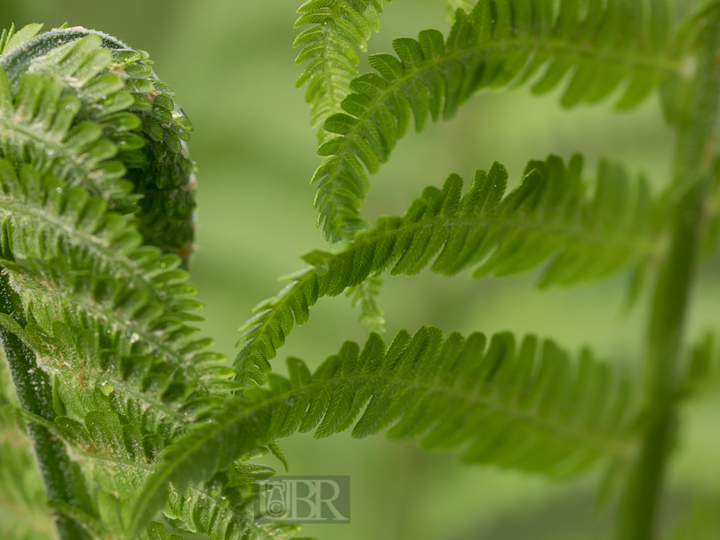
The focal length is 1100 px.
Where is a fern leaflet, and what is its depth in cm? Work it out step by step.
Location: (421, 407)
Opposite edges: (166, 452), (626, 390)
Size in pixels = √((626 - 166)² + (452 - 390)²) = 464 px
Actual size ≈ 7.5 cm
Distance from the camera = focal length × actual size / size in pixels = 1100 × 7.5 / 464 = 17.8 cm
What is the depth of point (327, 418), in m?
0.152
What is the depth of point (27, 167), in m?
0.144
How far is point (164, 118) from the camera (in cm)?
15.3
